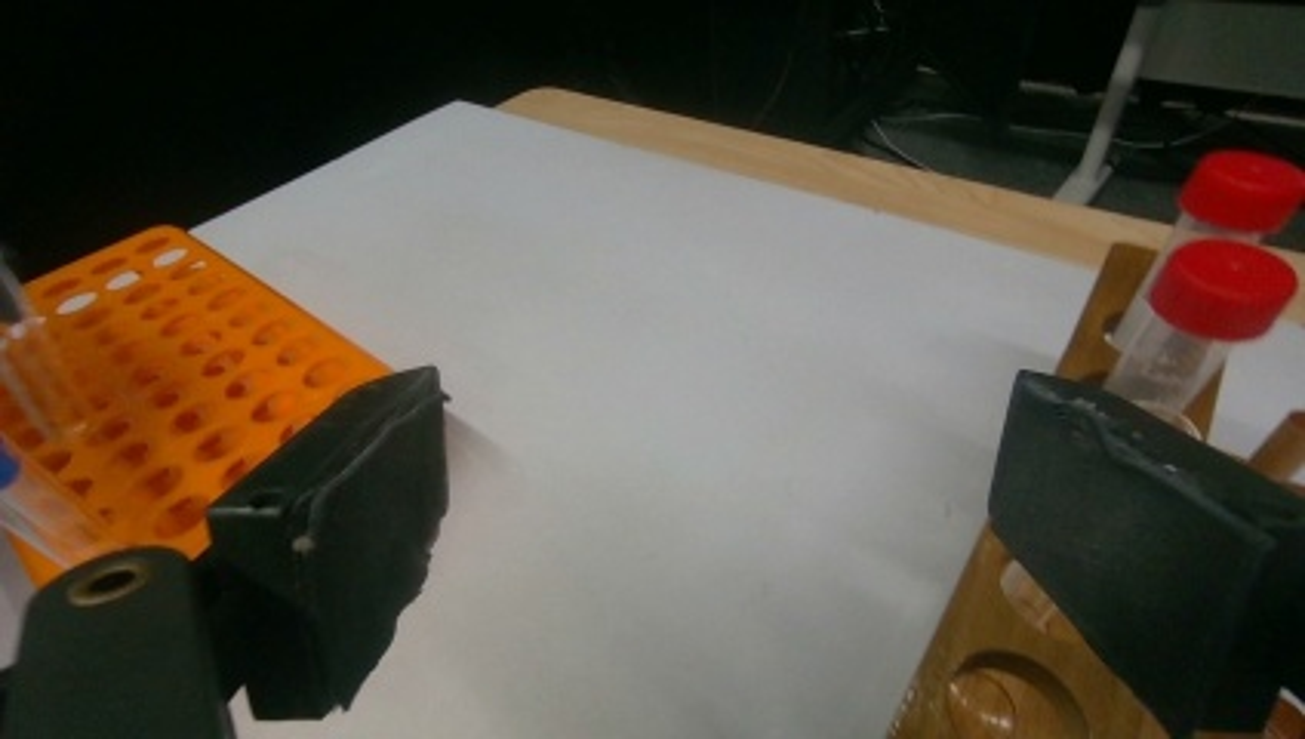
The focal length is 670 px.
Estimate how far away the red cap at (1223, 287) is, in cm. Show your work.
Actual size ≈ 2.1 cm
Edge pixels: (1200, 334), (1246, 243)
Apparent size = √((1246 − 1200)² + (334 − 243)²) = 102 px
Distance = focal length × actual size ÷ apparent size = 670 × 2.1 ÷ 102 = 13.8 cm
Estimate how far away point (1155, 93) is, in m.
1.683
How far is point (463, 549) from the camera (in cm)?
25.6
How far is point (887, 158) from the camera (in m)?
1.724
